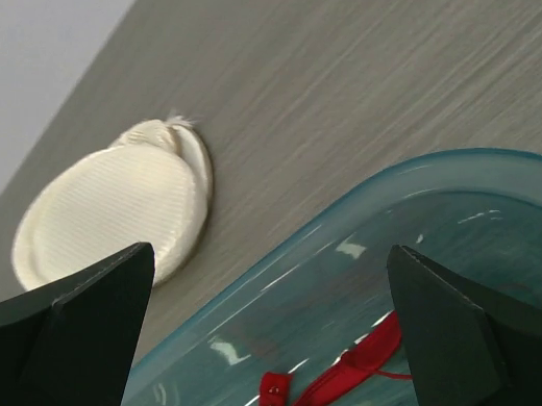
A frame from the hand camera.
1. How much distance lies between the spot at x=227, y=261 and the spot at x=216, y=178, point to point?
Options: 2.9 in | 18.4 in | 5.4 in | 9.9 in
2.9 in
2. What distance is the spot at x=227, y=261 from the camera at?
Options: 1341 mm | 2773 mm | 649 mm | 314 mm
314 mm
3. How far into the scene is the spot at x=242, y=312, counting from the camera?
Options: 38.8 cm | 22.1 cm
22.1 cm
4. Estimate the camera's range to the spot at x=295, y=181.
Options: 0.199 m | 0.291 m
0.291 m
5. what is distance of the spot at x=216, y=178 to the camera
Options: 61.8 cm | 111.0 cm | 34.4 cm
34.4 cm
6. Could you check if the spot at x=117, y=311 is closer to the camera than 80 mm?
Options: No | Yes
No
